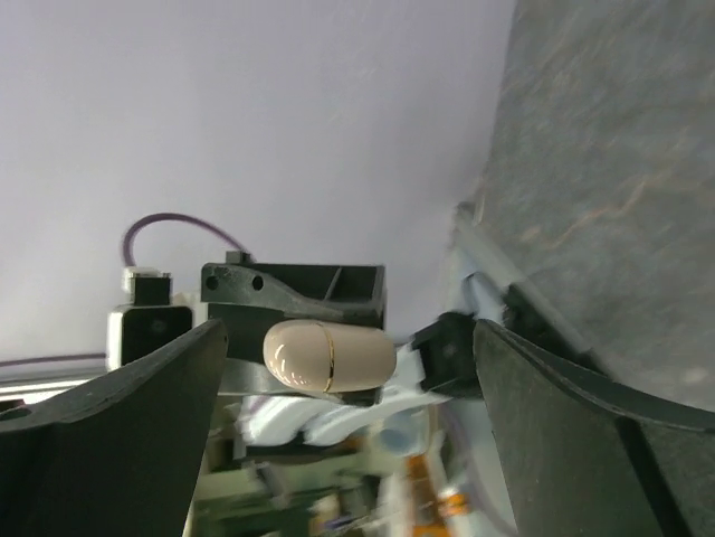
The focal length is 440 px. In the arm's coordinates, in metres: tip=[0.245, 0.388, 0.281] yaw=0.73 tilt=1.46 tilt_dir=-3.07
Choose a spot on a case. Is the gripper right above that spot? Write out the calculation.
Case: pixel (330, 357)
Spot straight below the gripper: (349, 330)
Gap right in the image ≈ 0.005 m, ignoring height (the point only appears left of the landing spot because of the viewpoint)
Gap up in the image ≈ -0.007 m
Image right, in the arm's axes = (cos(yaw), sin(yaw)) = (cos(0.73), sin(0.73)) = (0.745, 0.667)
Image up, in the arm's axes = (-sin(yaw), cos(yaw)) = (-0.667, 0.745)
Move = gap right × image right + gap up × image up = 0.005 × (0.745, 0.667) + (-0.007) × (-0.667, 0.745) = (0.008, -0.002) m
New position = tip + move = (0.245, 0.388) + (0.008, -0.002) = (0.253, 0.386) m
Length of the move = √(0.008² + (-0.002)²) = 0.008 m
Lined up (within 0.02 m)? 0.008 < 0.02, so yes
